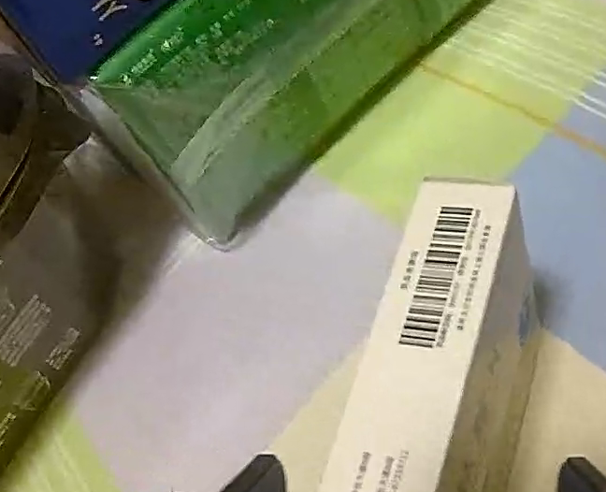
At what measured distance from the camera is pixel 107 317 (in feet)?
0.964

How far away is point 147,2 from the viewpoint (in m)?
0.227

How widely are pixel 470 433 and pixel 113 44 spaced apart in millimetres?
171

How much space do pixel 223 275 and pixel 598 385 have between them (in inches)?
6.03

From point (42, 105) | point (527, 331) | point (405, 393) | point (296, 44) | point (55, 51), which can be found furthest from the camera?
point (296, 44)

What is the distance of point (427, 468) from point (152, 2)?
7.03 inches

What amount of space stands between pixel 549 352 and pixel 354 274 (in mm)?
79

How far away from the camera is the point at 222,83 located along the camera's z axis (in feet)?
0.813

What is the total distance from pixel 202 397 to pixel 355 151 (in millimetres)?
119

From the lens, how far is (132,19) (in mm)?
227

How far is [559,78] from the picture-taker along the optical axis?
0.885 feet

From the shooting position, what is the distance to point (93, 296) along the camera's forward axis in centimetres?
28.5

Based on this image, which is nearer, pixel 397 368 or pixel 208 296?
pixel 397 368

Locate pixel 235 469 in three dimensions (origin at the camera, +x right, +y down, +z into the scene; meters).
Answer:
(-0.024, 0.074, 0.227)

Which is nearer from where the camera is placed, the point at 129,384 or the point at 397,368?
the point at 397,368

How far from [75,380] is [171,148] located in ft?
0.360

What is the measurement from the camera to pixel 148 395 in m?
0.262

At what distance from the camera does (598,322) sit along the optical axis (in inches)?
7.92

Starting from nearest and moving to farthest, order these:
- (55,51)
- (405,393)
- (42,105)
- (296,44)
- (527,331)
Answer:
(405,393)
(527,331)
(55,51)
(42,105)
(296,44)

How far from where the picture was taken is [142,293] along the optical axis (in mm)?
296

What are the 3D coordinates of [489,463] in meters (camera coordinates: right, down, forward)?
(0.044, 0.053, 0.159)

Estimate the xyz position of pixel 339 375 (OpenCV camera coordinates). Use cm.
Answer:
(1.2, 4.3, 23.1)

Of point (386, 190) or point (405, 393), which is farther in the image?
point (386, 190)
